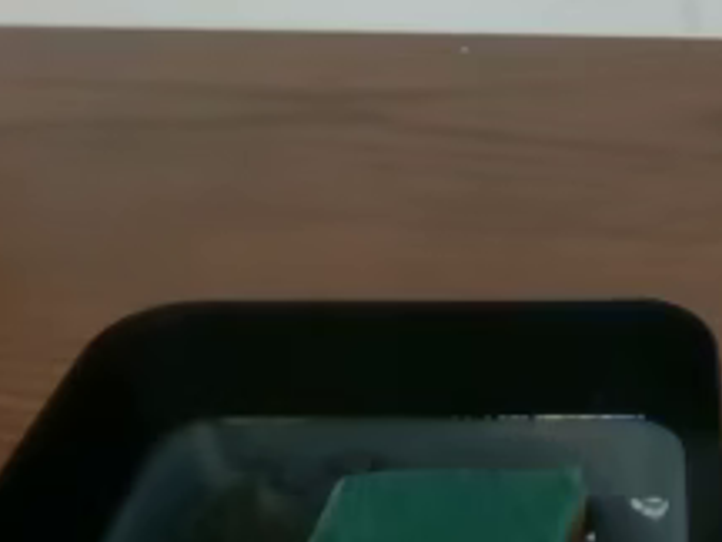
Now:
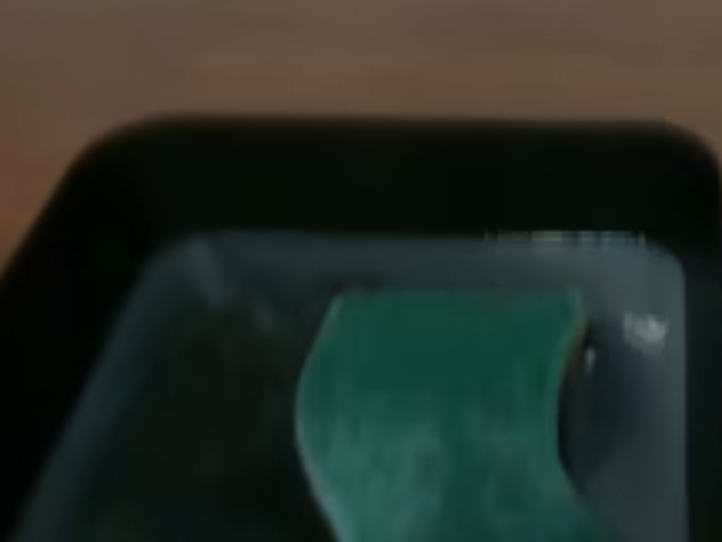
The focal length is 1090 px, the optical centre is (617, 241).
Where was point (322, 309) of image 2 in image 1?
[326, 491]
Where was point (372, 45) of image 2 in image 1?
[378, 230]
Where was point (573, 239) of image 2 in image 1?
[573, 417]
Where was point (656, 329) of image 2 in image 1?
[657, 506]
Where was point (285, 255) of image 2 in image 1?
[289, 438]
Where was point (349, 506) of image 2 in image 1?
out of view
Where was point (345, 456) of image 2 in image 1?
out of view
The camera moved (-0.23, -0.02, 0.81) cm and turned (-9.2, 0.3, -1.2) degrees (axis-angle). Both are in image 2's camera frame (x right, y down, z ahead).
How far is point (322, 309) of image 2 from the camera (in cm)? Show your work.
Same point in image 1: (326, 491)
Lens distortion: small
With the camera's turn undone = (326, 491) rotated by (9.2, -0.3, 1.2) degrees = (323, 306)
Parallax in y = 306 - 309 = -3 px, too small to triangulate
Estimated depth ≈ 32.2 cm
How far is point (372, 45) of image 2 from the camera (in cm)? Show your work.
Same point in image 1: (378, 230)
Lens distortion: small
With the camera's turn undone = (378, 230) rotated by (9.2, -0.3, 1.2) degrees = (370, 48)
Parallax in y = 48 - 45 = 3 px, too small to triangulate
Estimated depth ≈ 43.6 cm
